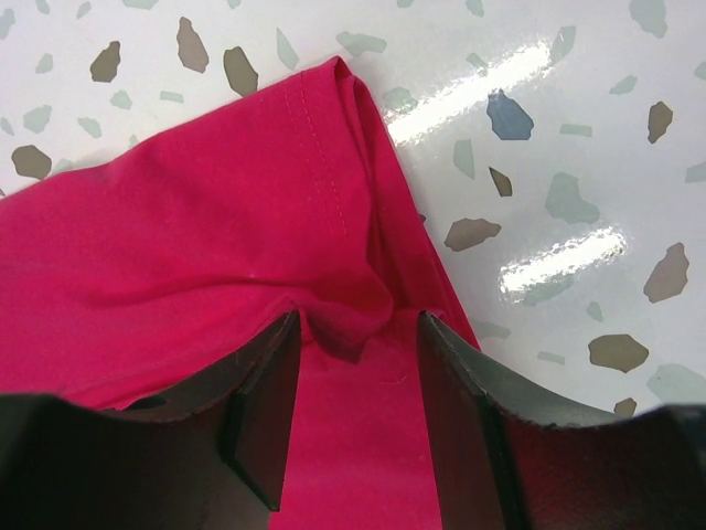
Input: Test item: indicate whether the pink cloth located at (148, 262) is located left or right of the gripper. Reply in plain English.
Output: Relative to the end effector, the pink cloth falls on the left.
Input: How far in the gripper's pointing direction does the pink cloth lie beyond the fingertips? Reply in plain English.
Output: The fingertips would come level with the pink cloth after a forward move of 0.038 metres.
